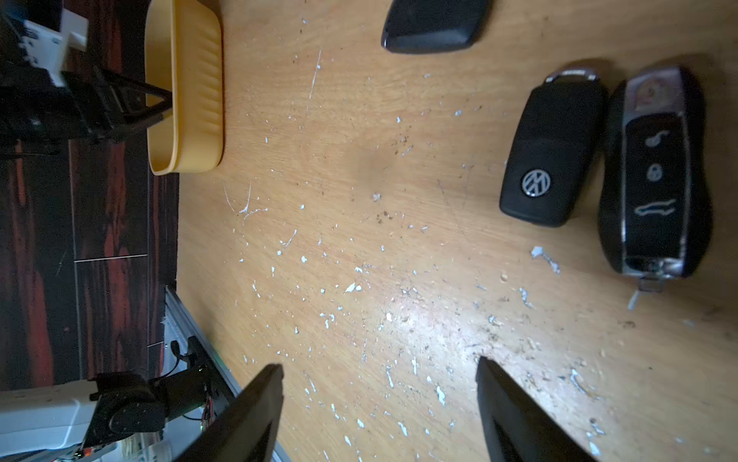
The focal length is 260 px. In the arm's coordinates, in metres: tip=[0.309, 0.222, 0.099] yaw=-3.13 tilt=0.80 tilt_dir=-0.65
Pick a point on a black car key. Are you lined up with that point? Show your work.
Black car key: at (552, 153)
Where the gripper would land if lowered vertically: (465, 312)
Offset right in the image ≈ 0.048 m
Offset up in the image ≈ 0.084 m
Image right, in the arm's axes = (cos(yaw), sin(yaw)) = (cos(-3.13), sin(-3.13)) = (-1.000, -0.012)
Image up, in the arm's axes = (-sin(yaw), cos(yaw)) = (0.012, -1.000)
Move = offset right × image right + offset up × image up = 0.048 × (-1.000, -0.012) + 0.084 × (0.012, -1.000) = (-0.047, -0.085) m
Target = tip + move = (0.309, 0.222) + (-0.047, -0.085) = (0.262, 0.137) m
Length of the move = √((-0.047)² + (-0.085)²) = 0.097 m
Lined up (within 0.02 m)? 0.097 ≥ 0.02, so no
